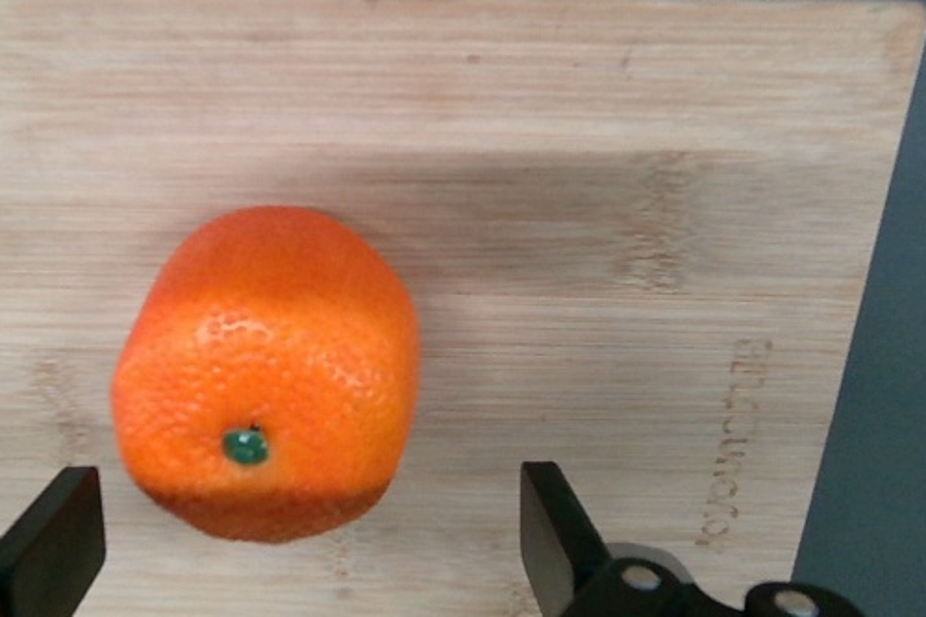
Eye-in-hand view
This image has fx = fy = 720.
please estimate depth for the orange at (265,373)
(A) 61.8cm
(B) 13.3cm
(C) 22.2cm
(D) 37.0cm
(B) 13.3cm
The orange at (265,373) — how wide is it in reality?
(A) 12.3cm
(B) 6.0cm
(B) 6.0cm
